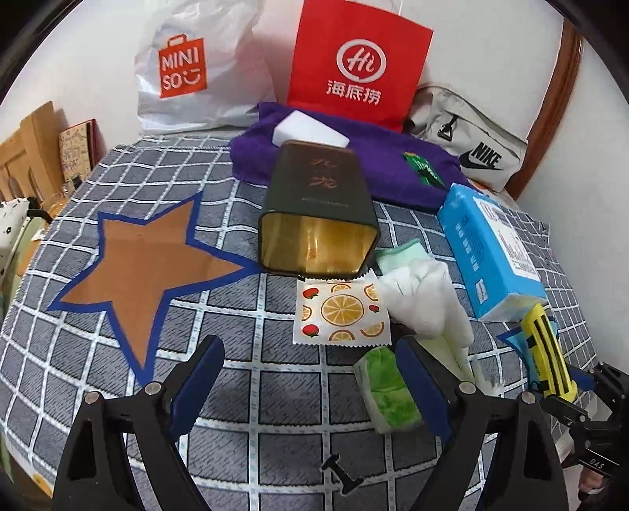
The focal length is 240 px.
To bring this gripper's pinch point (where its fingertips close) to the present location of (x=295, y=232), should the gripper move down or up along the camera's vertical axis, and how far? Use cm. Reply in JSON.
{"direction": "up", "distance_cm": 6.1}

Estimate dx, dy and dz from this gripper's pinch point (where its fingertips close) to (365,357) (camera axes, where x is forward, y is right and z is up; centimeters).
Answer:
(0.9, 3.4, -1.7)

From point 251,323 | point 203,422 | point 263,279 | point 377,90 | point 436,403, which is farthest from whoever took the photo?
point 377,90

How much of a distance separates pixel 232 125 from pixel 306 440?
44.2 cm

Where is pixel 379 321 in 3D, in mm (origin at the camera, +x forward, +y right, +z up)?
(156, 46, -32)

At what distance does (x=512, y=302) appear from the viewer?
0.17 m

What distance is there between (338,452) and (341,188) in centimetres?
17.7

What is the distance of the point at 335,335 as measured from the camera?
15.2 cm

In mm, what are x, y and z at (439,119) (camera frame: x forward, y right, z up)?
(368, 264, 315)

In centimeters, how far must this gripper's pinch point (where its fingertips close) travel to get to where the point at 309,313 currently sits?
3.6

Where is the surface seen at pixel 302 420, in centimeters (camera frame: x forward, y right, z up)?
(12.6, -0.5, -8.8)

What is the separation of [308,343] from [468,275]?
0.615 ft

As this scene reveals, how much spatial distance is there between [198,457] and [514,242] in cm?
34.1

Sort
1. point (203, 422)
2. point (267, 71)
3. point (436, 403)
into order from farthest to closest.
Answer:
point (267, 71) → point (203, 422) → point (436, 403)

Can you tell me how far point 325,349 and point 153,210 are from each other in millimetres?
214

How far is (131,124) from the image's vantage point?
41.0 centimetres

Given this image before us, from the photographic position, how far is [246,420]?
4.75 inches

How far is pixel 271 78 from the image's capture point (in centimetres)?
32.1

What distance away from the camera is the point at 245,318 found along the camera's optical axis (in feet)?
0.53

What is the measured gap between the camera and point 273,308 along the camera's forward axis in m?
0.17

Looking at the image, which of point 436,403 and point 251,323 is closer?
point 436,403

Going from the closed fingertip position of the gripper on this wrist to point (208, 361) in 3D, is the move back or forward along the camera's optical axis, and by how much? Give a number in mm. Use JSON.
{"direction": "back", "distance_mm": 38}

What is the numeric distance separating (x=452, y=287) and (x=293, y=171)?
14.3 cm

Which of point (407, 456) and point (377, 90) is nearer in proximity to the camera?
point (407, 456)

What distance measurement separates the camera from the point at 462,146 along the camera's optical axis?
37.7cm

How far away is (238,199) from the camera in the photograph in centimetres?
23.0

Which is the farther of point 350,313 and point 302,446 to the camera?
point 350,313
